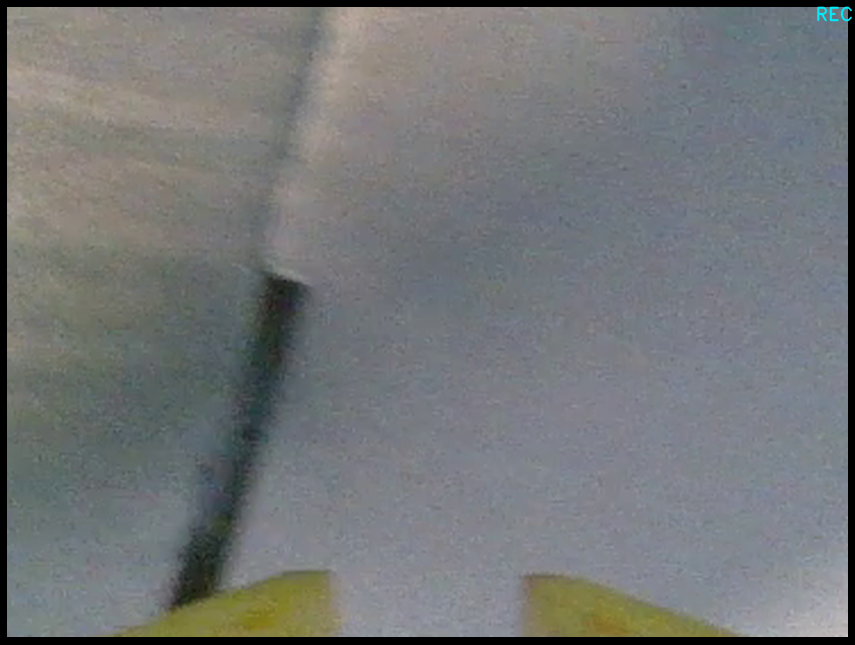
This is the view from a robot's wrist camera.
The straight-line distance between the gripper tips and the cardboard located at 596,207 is 0.066 meters.
